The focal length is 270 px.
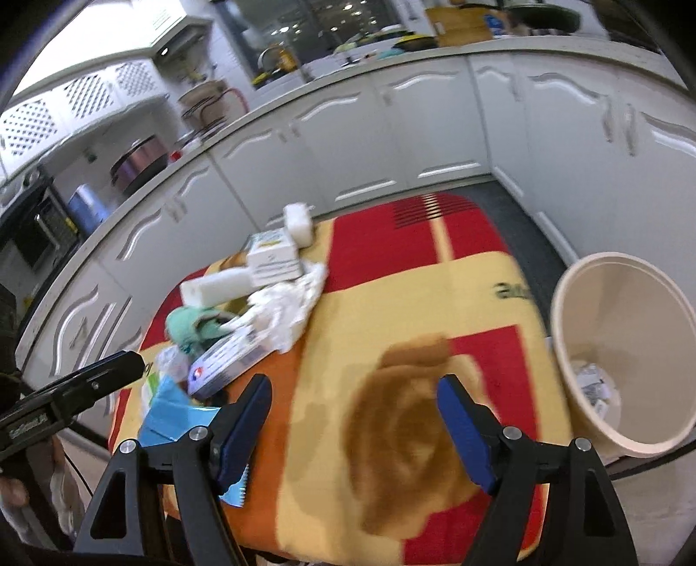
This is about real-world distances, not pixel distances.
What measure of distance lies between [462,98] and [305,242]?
117.3 centimetres

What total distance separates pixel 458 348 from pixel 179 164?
52.05 inches

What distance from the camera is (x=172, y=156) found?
118.5cm

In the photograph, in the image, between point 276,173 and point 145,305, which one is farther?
point 276,173

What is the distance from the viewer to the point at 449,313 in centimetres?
20.2

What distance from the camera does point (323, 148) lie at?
1.139 metres

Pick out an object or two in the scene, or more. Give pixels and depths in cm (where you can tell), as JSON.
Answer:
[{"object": "beige trash bin", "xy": [617, 348]}, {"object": "cloth", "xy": [405, 339], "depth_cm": 20.3}, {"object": "dark ribbed floor mat", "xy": [526, 217], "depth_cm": 91.7}]

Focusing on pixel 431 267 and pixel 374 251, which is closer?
pixel 431 267

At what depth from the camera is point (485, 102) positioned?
0.806 meters

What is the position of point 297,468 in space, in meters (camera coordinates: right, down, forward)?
(-0.038, 0.113, 0.166)

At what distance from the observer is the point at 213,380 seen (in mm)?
232

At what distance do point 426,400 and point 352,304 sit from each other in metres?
0.116

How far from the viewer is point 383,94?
909 millimetres

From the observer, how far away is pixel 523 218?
92.0 cm

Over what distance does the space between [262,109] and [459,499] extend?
1.422m

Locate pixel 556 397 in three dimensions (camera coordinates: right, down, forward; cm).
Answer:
(13.6, 5.8, 13.1)

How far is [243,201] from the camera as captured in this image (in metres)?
1.371

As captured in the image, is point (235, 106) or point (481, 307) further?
point (235, 106)
